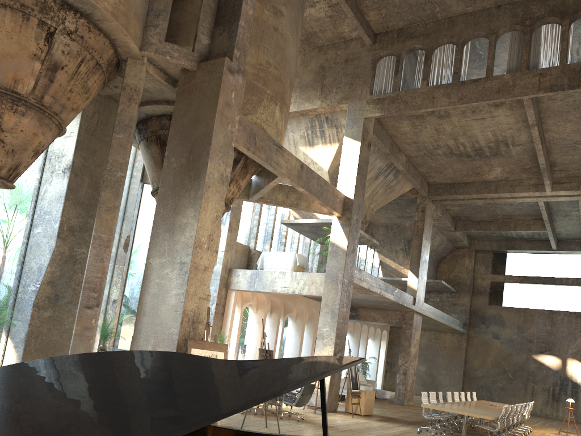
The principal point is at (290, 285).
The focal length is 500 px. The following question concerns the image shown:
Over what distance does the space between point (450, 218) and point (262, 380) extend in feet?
82.2

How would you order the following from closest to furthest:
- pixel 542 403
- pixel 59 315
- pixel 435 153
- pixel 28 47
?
1. pixel 28 47
2. pixel 59 315
3. pixel 435 153
4. pixel 542 403

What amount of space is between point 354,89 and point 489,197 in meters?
8.20

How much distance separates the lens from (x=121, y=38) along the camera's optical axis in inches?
331

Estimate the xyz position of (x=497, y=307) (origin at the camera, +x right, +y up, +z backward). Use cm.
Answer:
(1160, -123, -2798)

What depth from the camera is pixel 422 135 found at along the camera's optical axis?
16.9 meters

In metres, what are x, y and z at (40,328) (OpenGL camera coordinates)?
(-5.09, -0.87, -10.16)

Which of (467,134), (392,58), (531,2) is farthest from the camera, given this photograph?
(467,134)

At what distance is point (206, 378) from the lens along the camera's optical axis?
1.68m

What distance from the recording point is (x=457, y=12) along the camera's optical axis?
14015mm

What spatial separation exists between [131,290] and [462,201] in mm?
40587

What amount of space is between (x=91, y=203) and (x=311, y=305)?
1245 centimetres

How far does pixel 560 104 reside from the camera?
13.9 m

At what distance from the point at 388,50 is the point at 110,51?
30.6 feet

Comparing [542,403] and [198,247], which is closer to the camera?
[198,247]

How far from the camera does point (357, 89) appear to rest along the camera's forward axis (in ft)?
50.5

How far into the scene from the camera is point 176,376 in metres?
1.73

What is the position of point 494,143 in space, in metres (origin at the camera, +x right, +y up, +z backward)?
(6.85, 4.77, -16.75)

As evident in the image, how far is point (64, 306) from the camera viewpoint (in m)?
10.6

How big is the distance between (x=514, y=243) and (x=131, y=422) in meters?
29.6

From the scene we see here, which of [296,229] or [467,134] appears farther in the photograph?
[296,229]

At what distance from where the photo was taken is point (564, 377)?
25.7 meters

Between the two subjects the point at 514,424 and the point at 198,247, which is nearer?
the point at 198,247
